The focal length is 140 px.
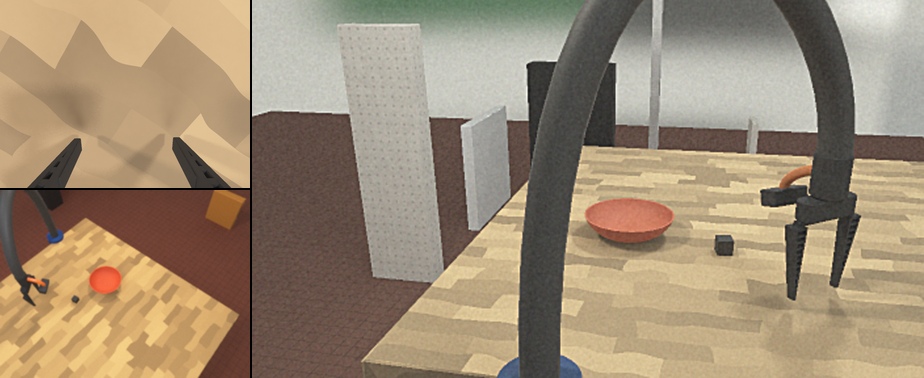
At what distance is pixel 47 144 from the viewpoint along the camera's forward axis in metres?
0.134

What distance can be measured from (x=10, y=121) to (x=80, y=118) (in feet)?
0.211

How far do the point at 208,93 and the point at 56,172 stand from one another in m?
0.122

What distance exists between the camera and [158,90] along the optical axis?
12.0 cm

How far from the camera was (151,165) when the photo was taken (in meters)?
0.139

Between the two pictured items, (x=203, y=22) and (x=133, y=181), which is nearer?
(x=203, y=22)

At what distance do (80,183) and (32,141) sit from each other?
0.206 ft

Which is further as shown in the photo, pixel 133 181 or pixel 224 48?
pixel 133 181

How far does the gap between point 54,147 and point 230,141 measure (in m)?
0.162

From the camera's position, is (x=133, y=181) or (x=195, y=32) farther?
(x=133, y=181)

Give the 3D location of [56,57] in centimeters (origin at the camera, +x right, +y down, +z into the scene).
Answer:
(-5.4, -2.8, 11.4)

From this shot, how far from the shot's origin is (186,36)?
10.9 cm

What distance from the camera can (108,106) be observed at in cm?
12.4

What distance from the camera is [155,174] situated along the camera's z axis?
0.464 ft

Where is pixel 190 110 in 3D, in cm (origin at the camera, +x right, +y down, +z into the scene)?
(5.6, 1.5, 12.4)

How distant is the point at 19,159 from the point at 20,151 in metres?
0.010

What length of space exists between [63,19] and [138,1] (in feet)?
0.186

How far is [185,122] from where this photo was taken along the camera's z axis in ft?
0.417

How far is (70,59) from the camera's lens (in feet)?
0.375

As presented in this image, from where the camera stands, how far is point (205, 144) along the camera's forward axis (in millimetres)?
132

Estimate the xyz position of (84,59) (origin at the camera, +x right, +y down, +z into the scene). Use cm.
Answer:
(-3.2, -2.7, 11.4)
